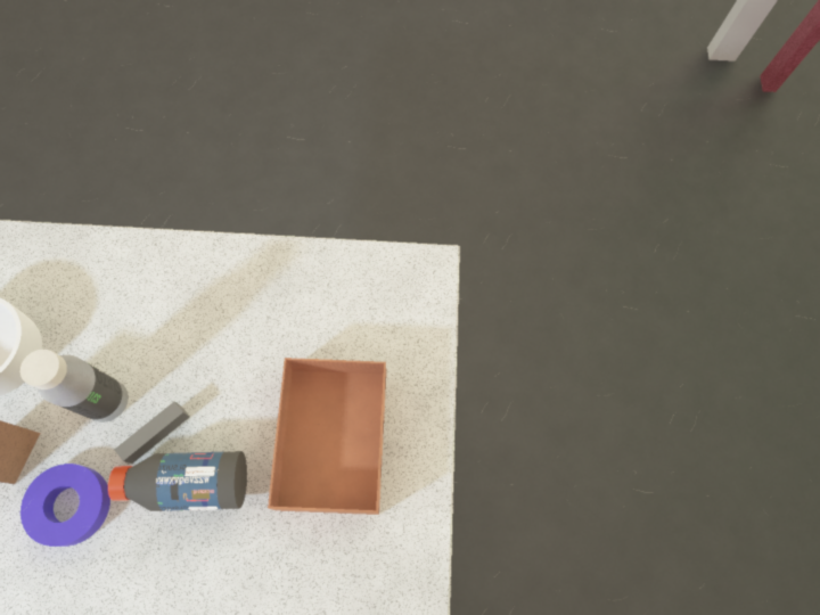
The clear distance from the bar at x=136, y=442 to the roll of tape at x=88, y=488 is 1.0 in.
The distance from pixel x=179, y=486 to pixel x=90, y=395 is 4.4 in.
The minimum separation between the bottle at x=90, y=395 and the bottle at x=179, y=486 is 2.0 in.
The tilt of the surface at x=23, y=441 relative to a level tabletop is 90°.
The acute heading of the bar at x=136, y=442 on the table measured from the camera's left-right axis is 43°.
